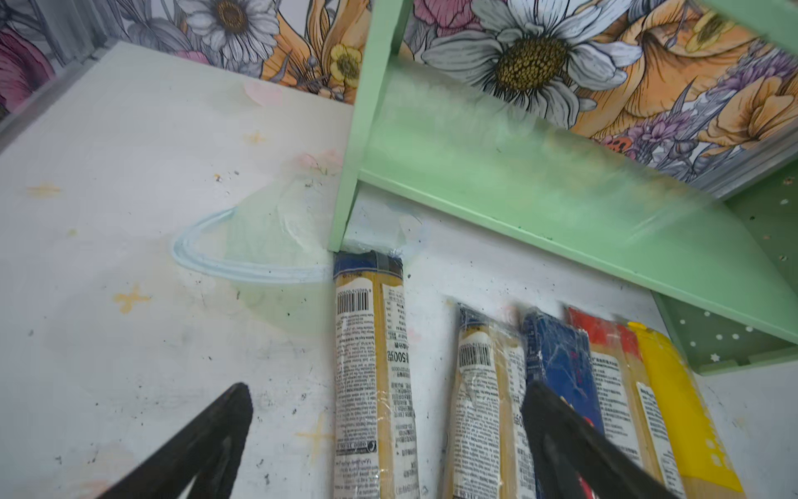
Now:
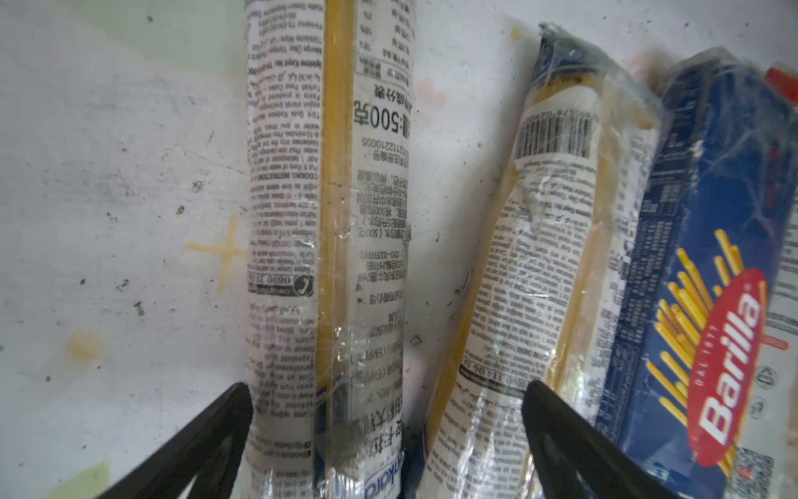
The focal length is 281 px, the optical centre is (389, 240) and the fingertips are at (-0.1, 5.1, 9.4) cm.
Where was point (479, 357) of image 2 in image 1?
[461, 486]
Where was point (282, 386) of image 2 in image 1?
out of view
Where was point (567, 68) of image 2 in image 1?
[472, 323]
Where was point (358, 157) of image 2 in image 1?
[391, 376]
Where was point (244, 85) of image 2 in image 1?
[333, 344]
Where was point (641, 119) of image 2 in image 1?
[511, 343]
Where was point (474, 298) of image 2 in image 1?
[453, 449]
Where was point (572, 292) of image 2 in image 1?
[499, 439]
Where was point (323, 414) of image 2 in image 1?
out of view
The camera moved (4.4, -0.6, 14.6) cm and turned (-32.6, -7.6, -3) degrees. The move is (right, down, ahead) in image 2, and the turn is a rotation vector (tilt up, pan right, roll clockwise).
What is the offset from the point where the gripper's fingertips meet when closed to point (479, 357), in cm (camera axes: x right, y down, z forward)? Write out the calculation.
In image 1: (461, 486)
Lens distortion: small, but non-square pixels can throw off triangulation
Estimated depth ≈ 11.3 cm
Right of the camera ≈ 3.7 cm
Down from the camera ≈ 4.4 cm
Offset = (right, down, depth) − fingertips = (3.7, 4.4, 11.3) − (-0.1, 5.1, 9.4) = (3.8, -0.7, 1.9) cm
Between the fingers? no
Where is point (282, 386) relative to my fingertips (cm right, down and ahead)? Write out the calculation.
In image 1: out of view, so can't triangulate
Estimated depth ≈ 9.8 cm
Right of the camera ≈ -3.8 cm
Down from the camera ≈ 4.8 cm
Offset = (right, down, depth) − fingertips = (-3.8, 4.8, 9.8) − (-0.1, 5.1, 9.4) = (-3.7, -0.3, 0.4) cm
Between the fingers? maybe
